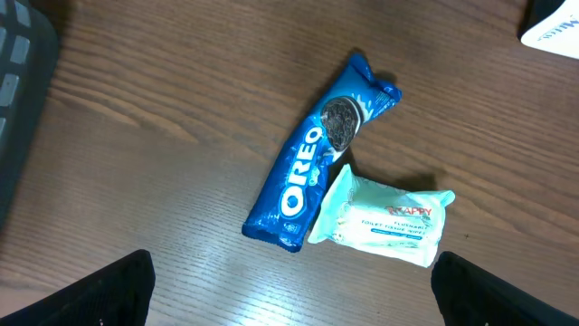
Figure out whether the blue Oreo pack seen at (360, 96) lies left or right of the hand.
Right, as far as I can tell.
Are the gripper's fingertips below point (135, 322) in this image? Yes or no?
No.
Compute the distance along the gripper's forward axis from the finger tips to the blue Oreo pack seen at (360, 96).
Roughly 19.1 cm.
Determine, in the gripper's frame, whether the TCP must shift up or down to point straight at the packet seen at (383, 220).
Move down.
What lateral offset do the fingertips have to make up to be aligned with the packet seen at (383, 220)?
8.1 cm right, more or less.
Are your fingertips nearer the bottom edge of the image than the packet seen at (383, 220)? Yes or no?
Yes.
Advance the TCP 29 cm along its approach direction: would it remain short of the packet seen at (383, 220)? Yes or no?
no
